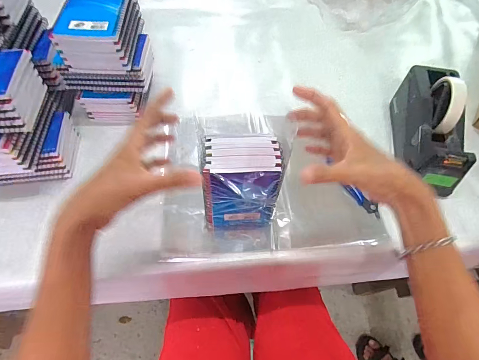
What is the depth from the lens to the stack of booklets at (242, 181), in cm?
41.2
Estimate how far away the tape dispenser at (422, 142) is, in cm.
49.5
